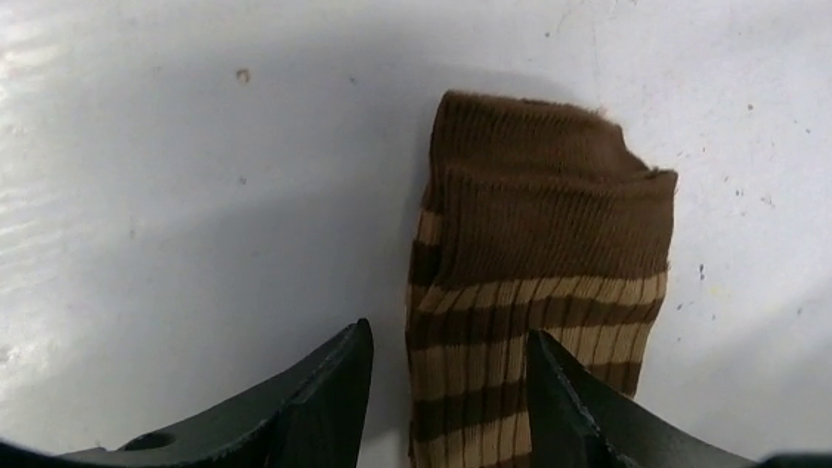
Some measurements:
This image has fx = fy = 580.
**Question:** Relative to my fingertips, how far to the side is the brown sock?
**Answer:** right: 25 millimeters

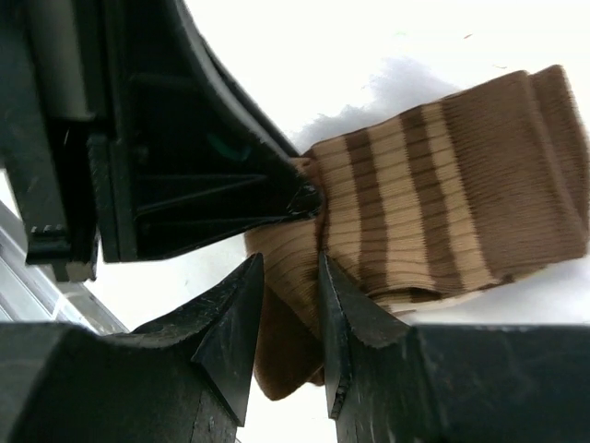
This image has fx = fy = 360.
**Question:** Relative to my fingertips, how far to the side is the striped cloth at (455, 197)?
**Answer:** right: 63 millimeters

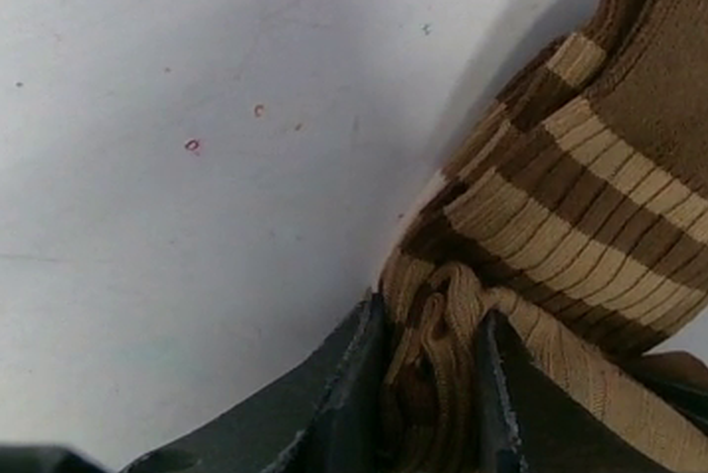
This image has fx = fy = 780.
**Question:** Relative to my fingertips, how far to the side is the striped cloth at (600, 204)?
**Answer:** right: 32 millimeters

